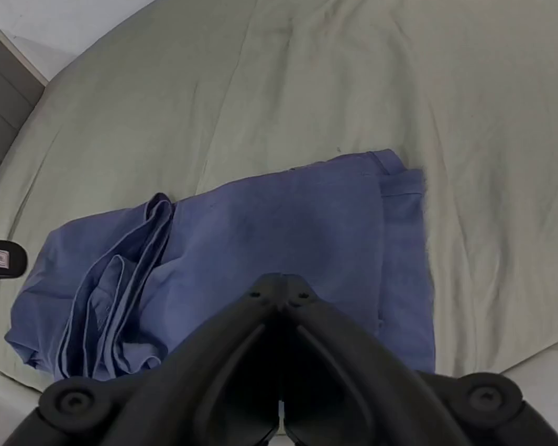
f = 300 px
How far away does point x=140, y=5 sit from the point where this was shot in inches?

33.2 inches

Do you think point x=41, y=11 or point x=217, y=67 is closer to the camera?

point x=217, y=67

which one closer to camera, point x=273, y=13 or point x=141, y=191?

point x=141, y=191

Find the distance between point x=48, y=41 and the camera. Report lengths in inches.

34.3 inches

